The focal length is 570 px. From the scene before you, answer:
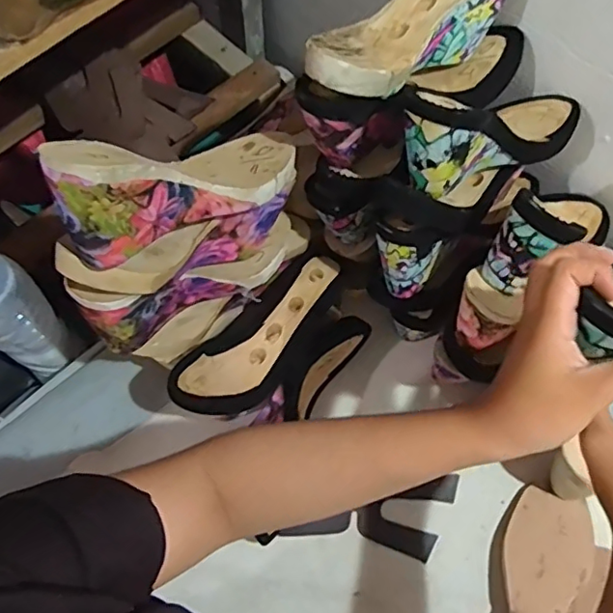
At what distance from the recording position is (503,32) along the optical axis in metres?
0.565

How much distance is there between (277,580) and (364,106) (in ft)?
1.529

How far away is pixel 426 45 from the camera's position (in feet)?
1.632

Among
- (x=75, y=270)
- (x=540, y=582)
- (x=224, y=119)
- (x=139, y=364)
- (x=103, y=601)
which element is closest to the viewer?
(x=103, y=601)

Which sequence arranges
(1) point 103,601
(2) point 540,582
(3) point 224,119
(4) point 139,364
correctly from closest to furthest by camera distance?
(1) point 103,601
(2) point 540,582
(4) point 139,364
(3) point 224,119

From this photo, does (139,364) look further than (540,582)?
Yes

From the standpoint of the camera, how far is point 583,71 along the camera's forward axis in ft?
1.801

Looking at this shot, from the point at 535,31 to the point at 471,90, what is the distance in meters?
0.083

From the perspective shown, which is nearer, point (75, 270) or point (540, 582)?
point (75, 270)

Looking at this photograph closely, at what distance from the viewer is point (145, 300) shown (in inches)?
19.12

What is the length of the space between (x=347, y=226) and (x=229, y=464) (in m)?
0.314

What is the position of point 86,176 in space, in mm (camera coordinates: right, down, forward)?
(-138, -82, 361)

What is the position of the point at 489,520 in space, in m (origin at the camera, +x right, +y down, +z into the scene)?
(0.198, 0.231, 0.615)

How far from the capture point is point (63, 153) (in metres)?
0.372

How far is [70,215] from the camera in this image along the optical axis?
15.09 inches

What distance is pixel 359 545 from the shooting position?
60.1 centimetres

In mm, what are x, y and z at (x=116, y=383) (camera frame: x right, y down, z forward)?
(-222, 90, 670)

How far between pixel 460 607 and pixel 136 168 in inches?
20.51

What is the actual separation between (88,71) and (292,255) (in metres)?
0.382

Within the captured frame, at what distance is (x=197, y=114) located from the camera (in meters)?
0.776

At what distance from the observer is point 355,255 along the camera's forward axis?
2.123 ft

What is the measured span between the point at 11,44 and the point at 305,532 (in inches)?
21.00

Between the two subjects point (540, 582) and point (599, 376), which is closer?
point (599, 376)
